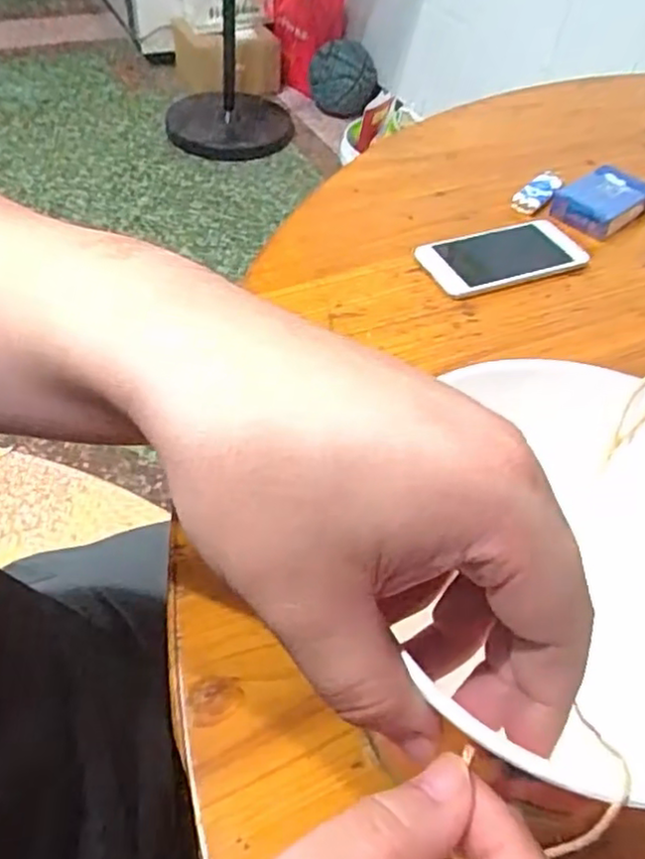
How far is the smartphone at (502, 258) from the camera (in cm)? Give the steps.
Opposite edges: (428, 275), (576, 242)
Physical span parallel to the image plane ≈ 12.2 cm
Apparent span = √((576 - 428)² + (275 - 242)²) = 152 px
Focal length ≈ 680 px
Distance = focal length × physical span / apparent span = 680 × 12.2 / 152 = 54.6 cm
